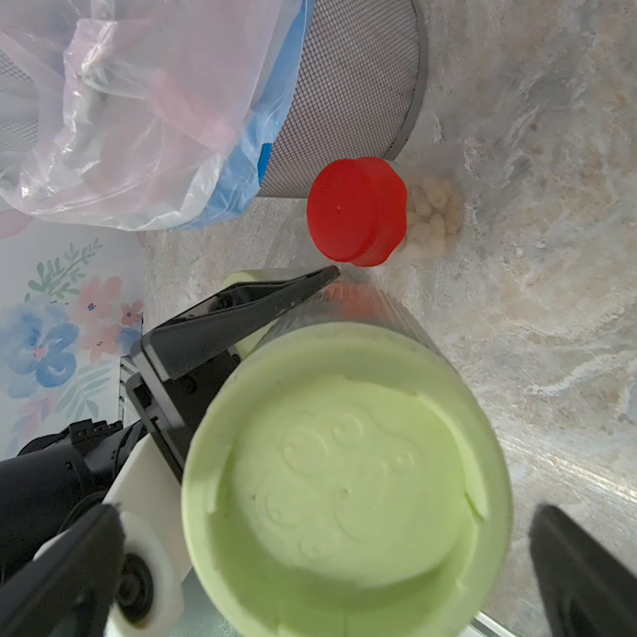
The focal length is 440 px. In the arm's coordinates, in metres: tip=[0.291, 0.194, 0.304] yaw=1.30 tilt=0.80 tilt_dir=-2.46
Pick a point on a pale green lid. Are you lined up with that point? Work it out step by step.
Pale green lid: at (348, 493)
Going straight down, the gripper lands at: (363, 507)
Offset right in the image ≈ -0.004 m
Offset up in the image ≈ 0.003 m
Image right, in the arm's axes = (cos(yaw), sin(yaw)) = (cos(1.30), sin(1.30)) = (0.267, 0.964)
Image up, in the arm's axes = (-sin(yaw), cos(yaw)) = (-0.964, 0.267)
Move = offset right × image right + offset up × image up = -0.004 × (0.267, 0.964) + 0.003 × (-0.964, 0.267) = (-0.004, -0.003) m
New position = tip + move = (0.291, 0.194) + (-0.004, -0.003) = (0.287, 0.191) m
Length of the move = √((-0.004)² + (-0.003)²) = 0.005 m
Lined up (within 0.02 m)? 0.005 < 0.02, so yes
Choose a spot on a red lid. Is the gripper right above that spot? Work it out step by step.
Red lid: at (357, 199)
Going straight down, the gripper lands at: (363, 507)
Offset right in the image ≈ -0.118 m
Offset up in the image ≈ 0.093 m
Image right, in the arm's axes = (cos(yaw), sin(yaw)) = (cos(1.30), sin(1.30)) = (0.267, 0.964)
Image up, in the arm's axes = (-sin(yaw), cos(yaw)) = (-0.964, 0.267)
Move = offset right × image right + offset up × image up = -0.118 × (0.267, 0.964) + 0.093 × (-0.964, 0.267) = (-0.121, -0.089) m
New position = tip + move = (0.291, 0.194) + (-0.121, -0.089) = (0.170, 0.105) m
Length of the move = √((-0.121)² + (-0.089)²) = 0.150 m
Lined up (within 0.02 m)? 0.150 ≥ 0.02, so no
